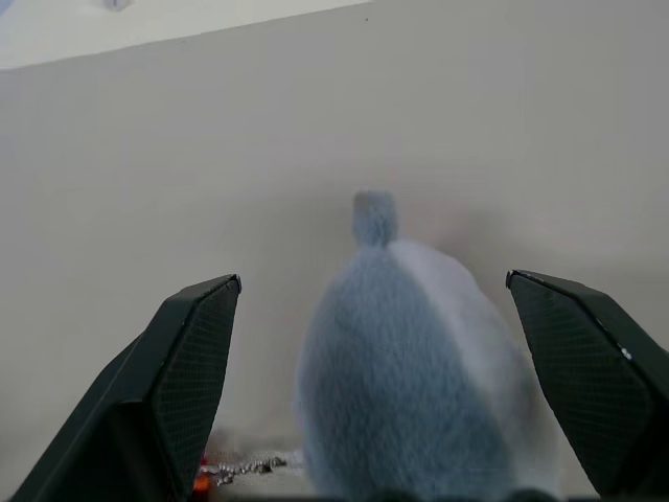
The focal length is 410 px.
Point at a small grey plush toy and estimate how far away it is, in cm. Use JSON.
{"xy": [419, 400], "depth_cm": 8.2}
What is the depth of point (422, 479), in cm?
7.7
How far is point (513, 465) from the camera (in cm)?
7.9
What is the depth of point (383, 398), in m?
0.09
